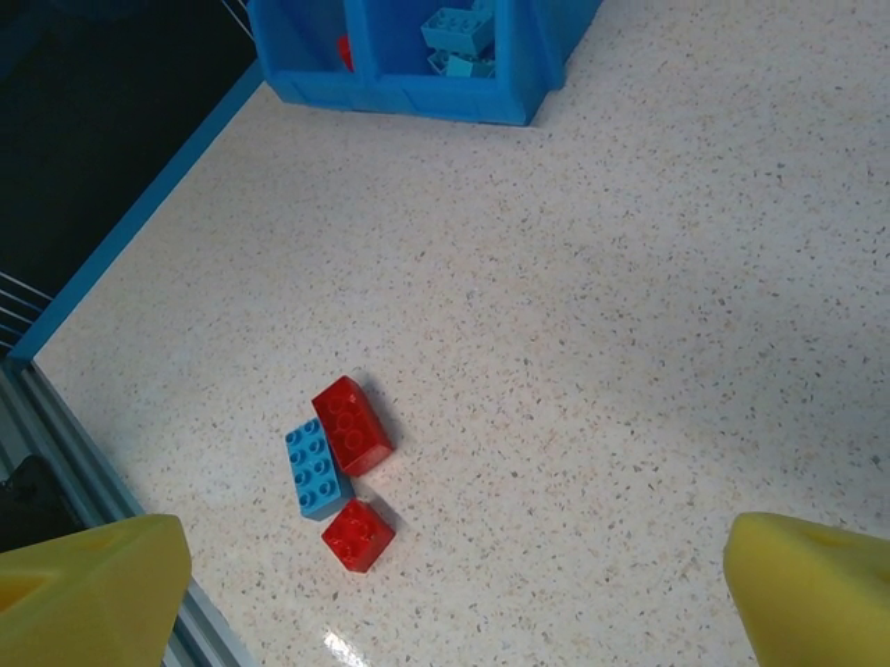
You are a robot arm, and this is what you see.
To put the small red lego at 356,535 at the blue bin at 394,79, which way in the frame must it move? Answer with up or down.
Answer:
up
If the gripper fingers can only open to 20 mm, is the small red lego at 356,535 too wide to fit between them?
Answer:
yes
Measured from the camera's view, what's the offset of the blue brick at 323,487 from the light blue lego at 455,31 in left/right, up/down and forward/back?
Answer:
left: 88 mm, then down: 367 mm, then back: 120 mm
